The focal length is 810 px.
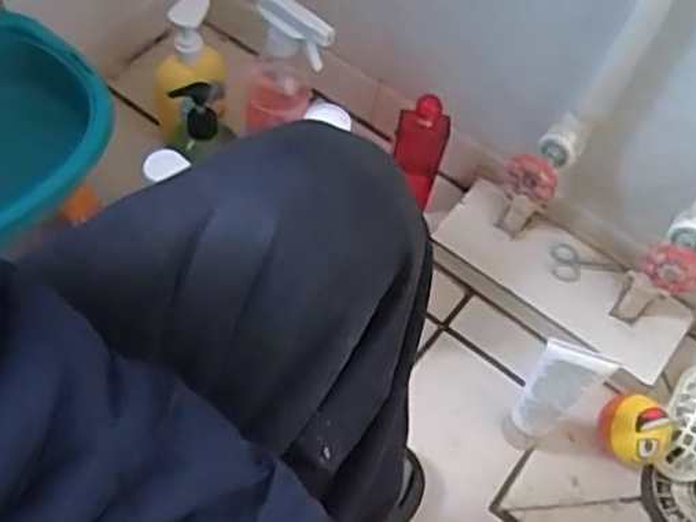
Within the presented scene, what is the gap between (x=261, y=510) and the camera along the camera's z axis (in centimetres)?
33.1

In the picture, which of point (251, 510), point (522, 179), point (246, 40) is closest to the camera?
point (251, 510)

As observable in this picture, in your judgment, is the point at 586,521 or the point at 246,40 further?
the point at 246,40

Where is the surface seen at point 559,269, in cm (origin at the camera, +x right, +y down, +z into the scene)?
(22.2, 0.9, 86.2)

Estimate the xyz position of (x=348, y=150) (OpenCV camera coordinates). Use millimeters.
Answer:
(0, -50, 368)

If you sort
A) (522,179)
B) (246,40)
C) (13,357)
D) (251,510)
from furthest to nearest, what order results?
1. (246,40)
2. (522,179)
3. (251,510)
4. (13,357)

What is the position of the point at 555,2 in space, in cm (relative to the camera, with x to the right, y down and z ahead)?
(18.5, -23.1, 73.1)

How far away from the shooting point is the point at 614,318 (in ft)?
2.741

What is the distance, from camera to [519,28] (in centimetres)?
77.5

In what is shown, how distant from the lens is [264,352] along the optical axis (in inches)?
13.56

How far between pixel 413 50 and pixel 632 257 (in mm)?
315

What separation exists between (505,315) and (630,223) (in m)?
0.156

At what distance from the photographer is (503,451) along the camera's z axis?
78.4 cm

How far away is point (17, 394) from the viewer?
0.268 metres

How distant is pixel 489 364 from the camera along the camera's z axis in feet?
2.730

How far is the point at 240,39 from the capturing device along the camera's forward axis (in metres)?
1.000

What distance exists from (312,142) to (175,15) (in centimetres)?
48.7

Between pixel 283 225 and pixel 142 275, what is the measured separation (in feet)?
0.217

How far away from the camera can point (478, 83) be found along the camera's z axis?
2.769 ft

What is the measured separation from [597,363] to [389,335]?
336mm

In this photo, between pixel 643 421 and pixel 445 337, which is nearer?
pixel 643 421

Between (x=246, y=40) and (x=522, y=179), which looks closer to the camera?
(x=522, y=179)

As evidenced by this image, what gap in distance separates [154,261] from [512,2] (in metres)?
0.524
